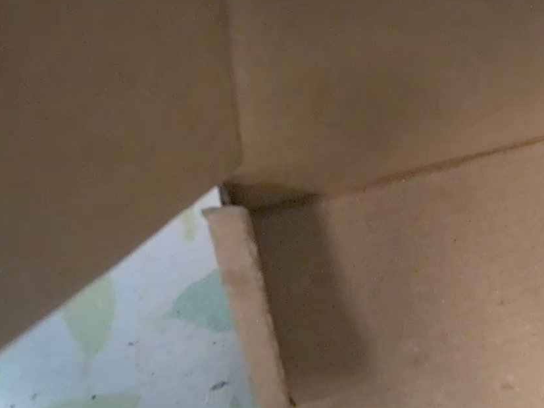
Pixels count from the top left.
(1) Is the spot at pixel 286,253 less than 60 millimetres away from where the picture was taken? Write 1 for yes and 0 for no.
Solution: 0
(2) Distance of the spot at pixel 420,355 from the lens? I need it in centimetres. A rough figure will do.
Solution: 12
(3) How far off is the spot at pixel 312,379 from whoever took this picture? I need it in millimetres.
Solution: 117
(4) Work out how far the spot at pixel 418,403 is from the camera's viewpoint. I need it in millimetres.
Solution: 118
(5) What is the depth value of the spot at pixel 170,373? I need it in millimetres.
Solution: 117
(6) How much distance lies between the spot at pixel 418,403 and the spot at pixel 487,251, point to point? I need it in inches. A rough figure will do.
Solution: 2
